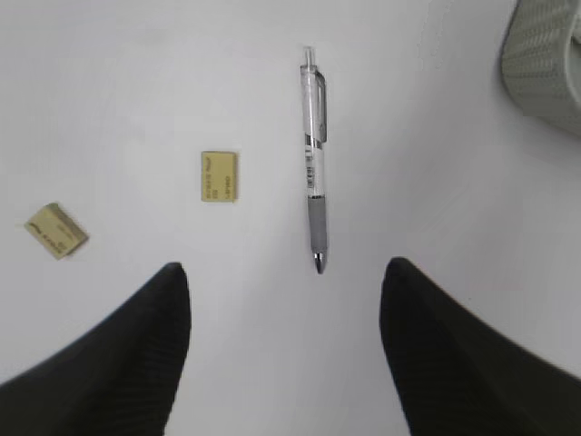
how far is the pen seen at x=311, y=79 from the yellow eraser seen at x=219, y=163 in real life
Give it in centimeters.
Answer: 7.9 cm
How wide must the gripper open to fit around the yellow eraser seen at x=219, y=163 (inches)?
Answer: 0.9 in
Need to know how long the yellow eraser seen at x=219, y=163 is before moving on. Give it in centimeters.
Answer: 3.2 cm
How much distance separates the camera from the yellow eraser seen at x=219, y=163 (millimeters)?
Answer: 284 mm
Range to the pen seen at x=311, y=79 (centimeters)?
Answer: 27.7 cm
